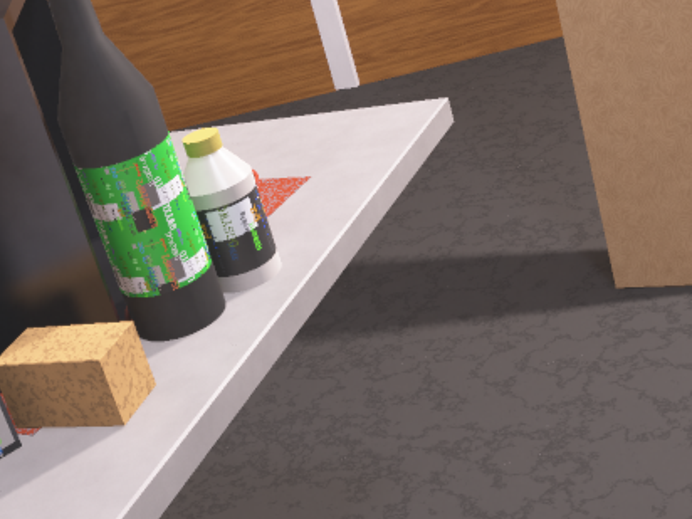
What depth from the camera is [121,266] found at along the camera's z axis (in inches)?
38.49

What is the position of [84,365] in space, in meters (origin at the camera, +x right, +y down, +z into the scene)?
(-0.179, 0.073, 0.879)

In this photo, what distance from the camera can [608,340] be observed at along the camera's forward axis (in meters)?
2.190

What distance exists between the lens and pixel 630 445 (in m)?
1.918

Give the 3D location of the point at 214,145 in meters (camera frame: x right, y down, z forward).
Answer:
(-0.104, -0.090, 1.012)

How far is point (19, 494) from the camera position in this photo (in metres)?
0.850

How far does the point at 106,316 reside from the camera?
97.7cm

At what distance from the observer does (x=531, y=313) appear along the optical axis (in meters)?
2.335

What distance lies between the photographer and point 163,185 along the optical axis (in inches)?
37.60

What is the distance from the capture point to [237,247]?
1029 millimetres

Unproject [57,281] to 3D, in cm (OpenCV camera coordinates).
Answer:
(-21.7, 1.7, 96.0)

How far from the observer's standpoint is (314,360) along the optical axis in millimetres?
2383
